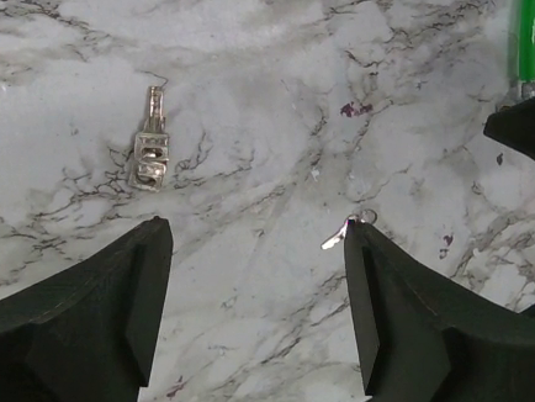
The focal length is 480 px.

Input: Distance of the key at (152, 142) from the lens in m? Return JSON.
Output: {"estimate_m": 0.258}
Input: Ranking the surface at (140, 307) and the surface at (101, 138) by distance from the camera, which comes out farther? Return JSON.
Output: {"estimate": "surface at (101, 138)"}
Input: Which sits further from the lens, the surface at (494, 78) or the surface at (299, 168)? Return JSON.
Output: {"estimate": "surface at (494, 78)"}
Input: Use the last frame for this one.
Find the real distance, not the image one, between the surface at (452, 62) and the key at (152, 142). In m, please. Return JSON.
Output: {"estimate_m": 0.226}
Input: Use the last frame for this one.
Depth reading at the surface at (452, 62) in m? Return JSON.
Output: {"estimate_m": 0.343}
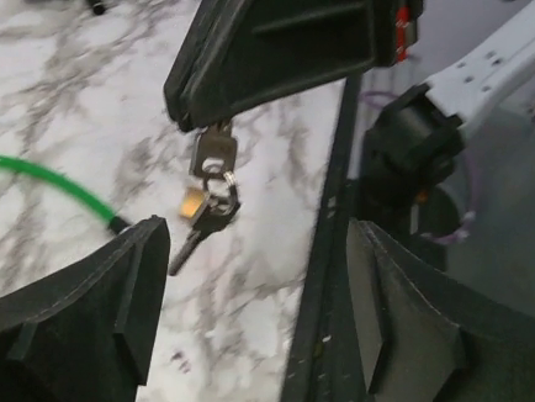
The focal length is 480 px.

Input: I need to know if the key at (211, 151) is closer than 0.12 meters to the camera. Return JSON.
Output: {"estimate": false}
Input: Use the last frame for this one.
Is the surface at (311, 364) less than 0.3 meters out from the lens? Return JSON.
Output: {"estimate": false}
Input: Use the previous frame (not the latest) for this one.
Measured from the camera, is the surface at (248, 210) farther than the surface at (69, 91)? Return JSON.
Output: {"estimate": true}
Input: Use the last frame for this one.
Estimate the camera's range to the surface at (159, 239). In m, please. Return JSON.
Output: {"estimate_m": 0.146}
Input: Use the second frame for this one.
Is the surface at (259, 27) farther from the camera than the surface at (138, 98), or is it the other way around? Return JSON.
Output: {"estimate": "surface at (138, 98)"}
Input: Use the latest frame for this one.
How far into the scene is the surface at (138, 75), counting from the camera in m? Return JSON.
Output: {"estimate_m": 0.604}
